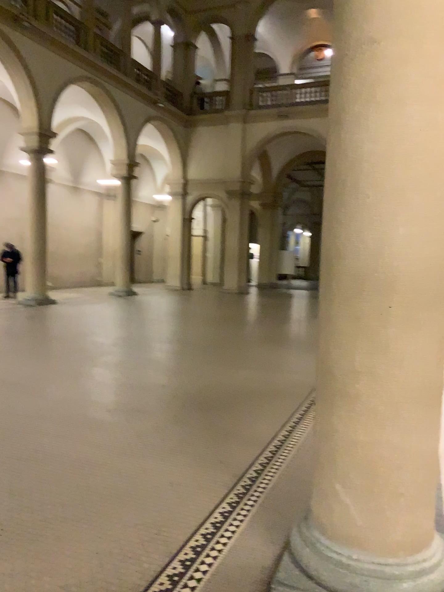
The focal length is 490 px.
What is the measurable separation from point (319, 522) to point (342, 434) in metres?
0.44

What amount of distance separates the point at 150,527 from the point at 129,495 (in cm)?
39

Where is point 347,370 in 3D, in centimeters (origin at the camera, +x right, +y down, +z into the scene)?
(51, 33, 202)

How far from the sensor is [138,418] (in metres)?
4.32

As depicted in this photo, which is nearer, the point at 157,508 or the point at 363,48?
the point at 363,48

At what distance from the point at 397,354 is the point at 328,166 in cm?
82

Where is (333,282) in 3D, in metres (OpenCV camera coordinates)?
(0.46, -0.03, 2.04)

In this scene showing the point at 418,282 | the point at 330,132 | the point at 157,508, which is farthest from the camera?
the point at 157,508

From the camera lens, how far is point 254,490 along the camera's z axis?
3070mm

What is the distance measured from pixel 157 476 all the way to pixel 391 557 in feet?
5.44

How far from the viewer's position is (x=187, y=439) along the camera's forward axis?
388cm

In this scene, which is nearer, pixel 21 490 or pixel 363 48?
pixel 363 48

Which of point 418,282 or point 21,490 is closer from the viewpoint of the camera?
point 418,282

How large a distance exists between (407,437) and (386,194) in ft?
3.17

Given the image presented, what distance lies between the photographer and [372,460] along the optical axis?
1984mm

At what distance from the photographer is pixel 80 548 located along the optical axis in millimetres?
2424

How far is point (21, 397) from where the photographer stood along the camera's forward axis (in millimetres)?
4719

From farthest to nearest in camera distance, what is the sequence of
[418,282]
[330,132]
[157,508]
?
1. [157,508]
2. [330,132]
3. [418,282]

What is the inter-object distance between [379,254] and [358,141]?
1.50 ft

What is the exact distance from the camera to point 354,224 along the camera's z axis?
1.98 meters

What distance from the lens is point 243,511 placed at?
9.24 ft

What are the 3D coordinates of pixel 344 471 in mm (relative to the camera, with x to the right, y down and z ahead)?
(510, 752, 2033)

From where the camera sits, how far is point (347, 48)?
6.49ft
